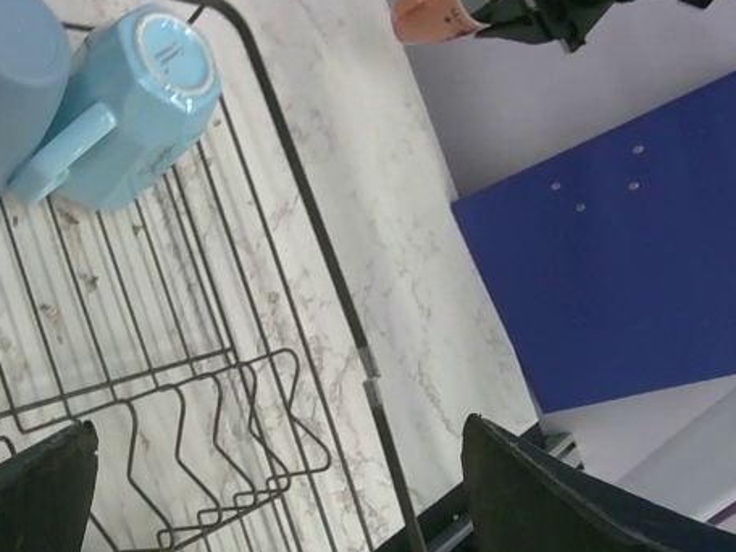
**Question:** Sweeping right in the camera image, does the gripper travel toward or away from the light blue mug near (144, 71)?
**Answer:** Away from.

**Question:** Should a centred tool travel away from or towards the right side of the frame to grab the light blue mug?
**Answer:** Away from.

